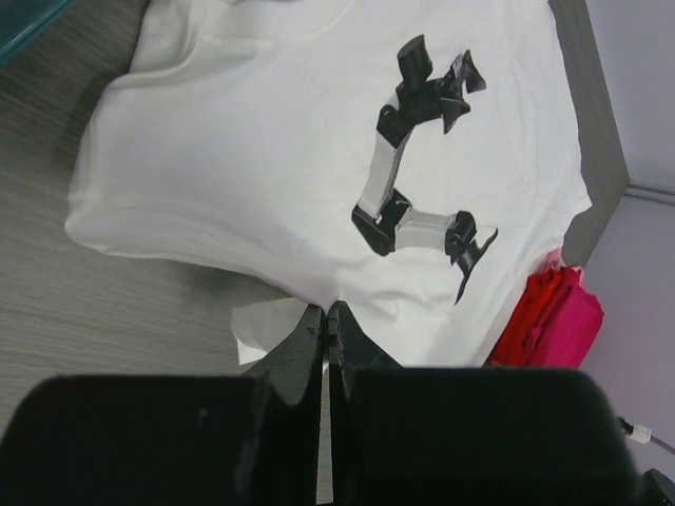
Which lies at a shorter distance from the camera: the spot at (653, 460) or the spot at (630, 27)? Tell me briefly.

The spot at (630, 27) sits closer.

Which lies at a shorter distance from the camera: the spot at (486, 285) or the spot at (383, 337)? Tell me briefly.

The spot at (383, 337) sits closer.

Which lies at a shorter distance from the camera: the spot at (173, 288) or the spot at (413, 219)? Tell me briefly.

The spot at (173, 288) sits closer.

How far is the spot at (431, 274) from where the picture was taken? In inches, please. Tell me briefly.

I'd estimate 19.2 inches.

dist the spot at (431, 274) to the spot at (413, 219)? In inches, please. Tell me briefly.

I'd say 3.4 inches.

